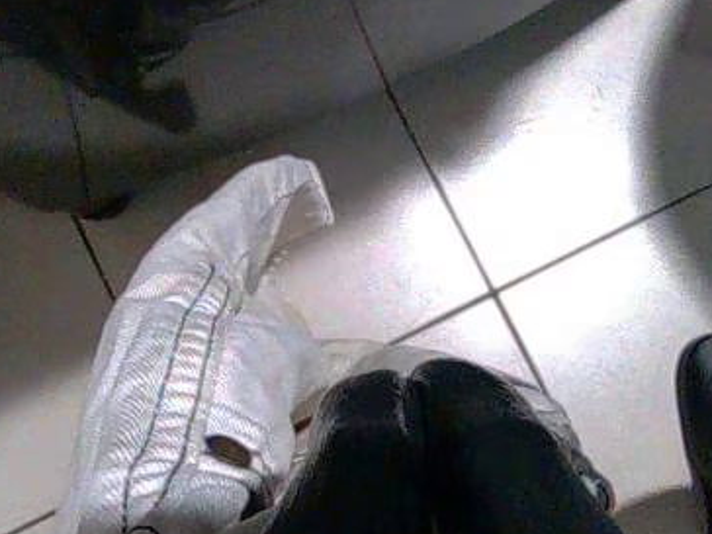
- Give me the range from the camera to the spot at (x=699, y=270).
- 64.5 centimetres
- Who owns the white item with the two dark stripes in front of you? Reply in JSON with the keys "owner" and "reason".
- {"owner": null, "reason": "The photo doesn't show who it belongs to."}
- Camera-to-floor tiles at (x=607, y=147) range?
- 65.6 centimetres
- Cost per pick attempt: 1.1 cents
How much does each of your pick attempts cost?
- 1.1 cents
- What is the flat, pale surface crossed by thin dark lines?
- It is a tiled floor.
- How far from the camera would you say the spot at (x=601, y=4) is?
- 66.9 centimetres
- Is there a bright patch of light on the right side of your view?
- Yes, a bright patch of light falls there.
